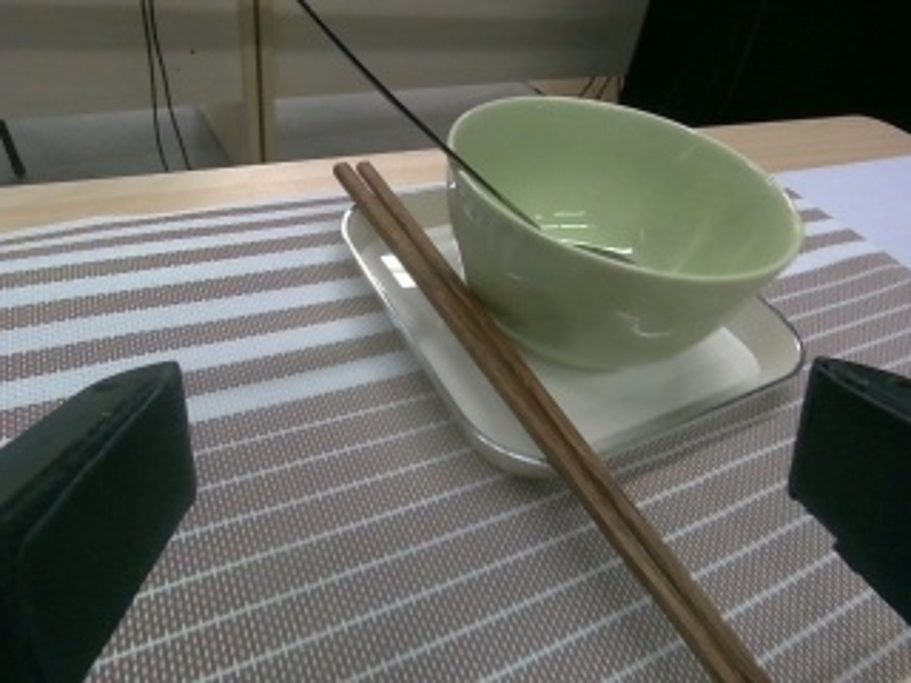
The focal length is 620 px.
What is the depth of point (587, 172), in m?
0.260
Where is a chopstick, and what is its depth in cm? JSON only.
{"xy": [644, 553], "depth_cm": 16.3}
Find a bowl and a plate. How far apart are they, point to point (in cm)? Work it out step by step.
Bowl: at (624, 183), depth ~ 26.1 cm
Plate: at (624, 405), depth ~ 22.1 cm
Offset across the image ~ 9.1 cm
Depth offset = 26.1 - 22.1 = 4.0 cm
Distance = sqrt(offset across the image**2 + depth offset**2) = sqrt(9.1**2 + 4.0**2) = 9.9 cm
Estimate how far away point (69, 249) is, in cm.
25.0
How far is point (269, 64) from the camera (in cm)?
132.2
